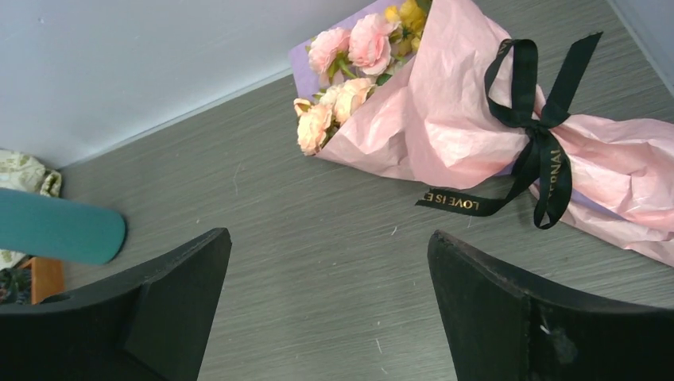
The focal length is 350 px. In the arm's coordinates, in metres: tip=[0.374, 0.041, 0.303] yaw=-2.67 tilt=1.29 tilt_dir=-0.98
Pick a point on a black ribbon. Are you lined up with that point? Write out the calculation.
Black ribbon: at (541, 163)
Going straight down, the gripper lands at: (419, 298)
Offset right in the picture ≈ 0.138 m
Offset up in the picture ≈ 0.114 m
Picture right, in the arm's axes = (cos(yaw), sin(yaw)) = (cos(-2.67), sin(-2.67)) = (-0.891, -0.454)
Picture up, in the arm's axes = (-sin(yaw), cos(yaw)) = (0.454, -0.891)
Move = offset right × picture right + offset up × picture up = 0.138 × (-0.891, -0.454) + 0.114 × (0.454, -0.891) = (-0.071, -0.164) m
New position = tip + move = (0.374, 0.041) + (-0.071, -0.164) = (0.303, -0.123) m
Length of the move = √((-0.071)² + (-0.164)²) = 0.179 m
Lined up (within 0.02 m)? 0.179 ≥ 0.02, so no
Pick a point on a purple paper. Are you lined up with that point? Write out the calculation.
Purple paper: at (300, 75)
Going straight down, the gripper lands at: (419, 298)
Offset right in the picture ≈ -0.147 m
Offset up in the picture ≈ 0.340 m
Picture right, in the arm's axes = (cos(yaw), sin(yaw)) = (cos(-2.67), sin(-2.67)) = (-0.891, -0.454)
Picture up, in the arm's axes = (-sin(yaw), cos(yaw)) = (0.454, -0.891)
Move = offset right × picture right + offset up × picture up = -0.147 × (-0.891, -0.454) + 0.340 × (0.454, -0.891) = (0.285, -0.236) m
New position = tip + move = (0.374, 0.041) + (0.285, -0.236) = (0.659, -0.195) m
Length of the move = √(0.285² + (-0.236)²) = 0.370 m
Lined up (within 0.02 m)? 0.370 ≥ 0.02, so no
